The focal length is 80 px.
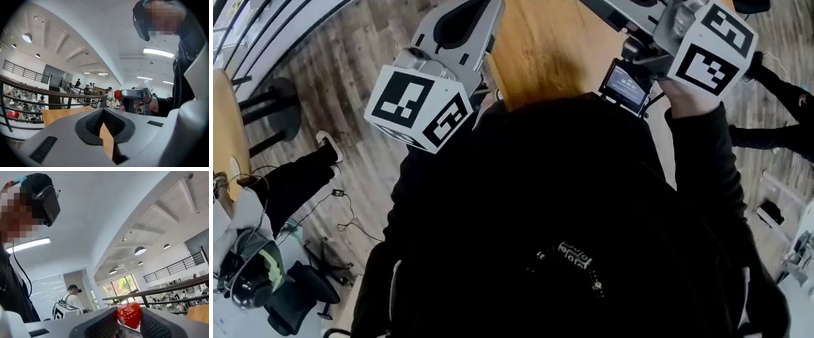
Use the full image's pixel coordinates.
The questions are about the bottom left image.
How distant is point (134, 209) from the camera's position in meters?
0.967

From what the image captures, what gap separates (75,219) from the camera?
249.8cm

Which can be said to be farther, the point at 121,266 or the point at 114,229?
the point at 121,266

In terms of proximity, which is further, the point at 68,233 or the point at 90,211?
the point at 68,233

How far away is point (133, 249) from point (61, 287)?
4616mm

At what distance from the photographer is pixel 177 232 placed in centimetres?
398.4

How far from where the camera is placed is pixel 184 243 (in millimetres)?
3658

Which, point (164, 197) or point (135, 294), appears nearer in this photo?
point (135, 294)

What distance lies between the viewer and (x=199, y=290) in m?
2.670

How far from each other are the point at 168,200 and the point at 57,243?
470.7 cm

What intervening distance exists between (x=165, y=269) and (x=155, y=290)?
5.684 m

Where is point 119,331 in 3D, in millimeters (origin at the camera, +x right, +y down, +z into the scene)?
(233, 1945, 1479)

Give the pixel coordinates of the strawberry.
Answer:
(129,315)

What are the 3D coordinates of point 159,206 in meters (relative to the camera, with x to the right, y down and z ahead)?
(2.227, -2.293, 2.843)

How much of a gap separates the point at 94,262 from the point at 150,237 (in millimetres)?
3980

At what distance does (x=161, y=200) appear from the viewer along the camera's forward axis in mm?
2587

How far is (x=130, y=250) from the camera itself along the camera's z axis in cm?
543.1

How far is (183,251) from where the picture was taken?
147.46 inches
